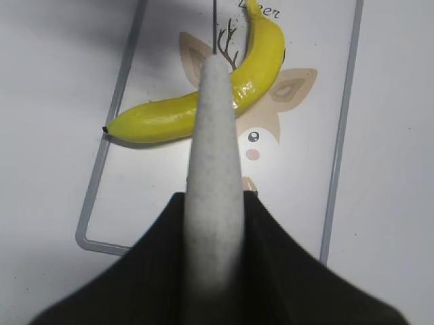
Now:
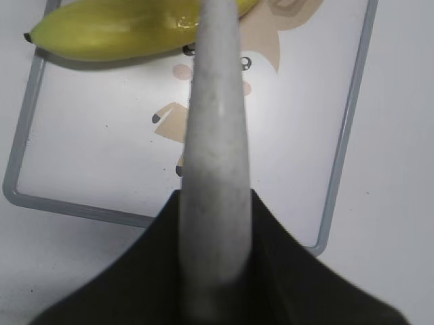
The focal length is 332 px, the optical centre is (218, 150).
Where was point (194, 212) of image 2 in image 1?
moved
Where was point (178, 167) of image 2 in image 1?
hidden
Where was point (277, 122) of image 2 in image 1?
[280, 180]
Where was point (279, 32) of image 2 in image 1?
[279, 113]
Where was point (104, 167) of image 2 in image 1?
[151, 218]
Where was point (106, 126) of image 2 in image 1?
[153, 186]
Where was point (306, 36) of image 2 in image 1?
[298, 115]
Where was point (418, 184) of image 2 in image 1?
[394, 225]
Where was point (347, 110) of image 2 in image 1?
[333, 169]
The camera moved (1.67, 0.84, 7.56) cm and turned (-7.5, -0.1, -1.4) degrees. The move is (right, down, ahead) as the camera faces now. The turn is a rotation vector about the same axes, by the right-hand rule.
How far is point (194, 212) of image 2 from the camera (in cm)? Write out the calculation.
In image 1: it moved, so can't triangulate
Depth ~ 9.1 cm
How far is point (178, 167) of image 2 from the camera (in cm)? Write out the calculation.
In image 1: hidden, so can't triangulate
Depth ~ 23.0 cm
